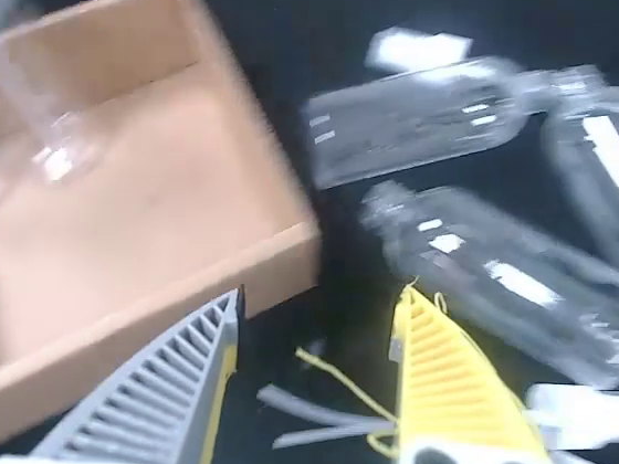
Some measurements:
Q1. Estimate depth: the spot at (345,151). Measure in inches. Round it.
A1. 11in

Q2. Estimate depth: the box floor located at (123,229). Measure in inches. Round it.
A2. 10in

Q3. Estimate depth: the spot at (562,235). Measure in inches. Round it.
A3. 10in

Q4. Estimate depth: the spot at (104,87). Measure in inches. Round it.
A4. 11in

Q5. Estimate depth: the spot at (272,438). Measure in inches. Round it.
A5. 8in

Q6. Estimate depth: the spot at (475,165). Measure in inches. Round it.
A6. 10in

